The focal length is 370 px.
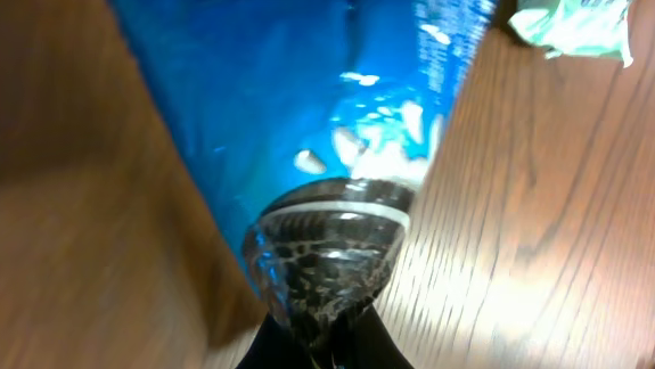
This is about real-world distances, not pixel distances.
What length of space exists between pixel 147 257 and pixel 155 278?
0.01m

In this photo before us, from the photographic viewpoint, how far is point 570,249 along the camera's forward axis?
0.926ft

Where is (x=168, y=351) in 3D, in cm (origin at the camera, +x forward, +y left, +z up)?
(18.5, 8.1, -8.5)

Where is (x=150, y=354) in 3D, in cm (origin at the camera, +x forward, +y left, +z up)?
(18.3, 8.9, -8.5)

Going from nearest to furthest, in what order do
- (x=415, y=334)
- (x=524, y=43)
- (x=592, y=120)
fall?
(x=415, y=334), (x=524, y=43), (x=592, y=120)

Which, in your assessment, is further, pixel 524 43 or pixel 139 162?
pixel 524 43

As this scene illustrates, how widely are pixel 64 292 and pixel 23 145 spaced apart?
7.0 centimetres

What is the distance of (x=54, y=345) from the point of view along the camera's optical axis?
0.549ft

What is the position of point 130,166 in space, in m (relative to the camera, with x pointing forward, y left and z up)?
(0.176, 0.096, 0.009)

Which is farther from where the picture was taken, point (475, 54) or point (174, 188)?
point (475, 54)

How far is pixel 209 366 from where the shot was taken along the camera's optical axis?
193 millimetres

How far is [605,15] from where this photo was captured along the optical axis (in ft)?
0.72

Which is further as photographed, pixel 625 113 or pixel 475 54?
pixel 625 113

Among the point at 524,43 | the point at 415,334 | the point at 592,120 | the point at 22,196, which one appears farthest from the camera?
the point at 592,120

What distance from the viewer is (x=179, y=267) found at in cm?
18.6

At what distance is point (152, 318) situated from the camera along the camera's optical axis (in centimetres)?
18.2

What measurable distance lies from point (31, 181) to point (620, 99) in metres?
0.39

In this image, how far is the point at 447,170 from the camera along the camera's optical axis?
24.0cm

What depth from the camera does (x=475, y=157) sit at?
0.25 metres

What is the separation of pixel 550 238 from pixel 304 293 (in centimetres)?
26.5

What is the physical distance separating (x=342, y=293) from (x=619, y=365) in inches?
13.89

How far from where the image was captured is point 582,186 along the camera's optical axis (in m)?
0.28

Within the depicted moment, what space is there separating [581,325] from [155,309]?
0.30 meters
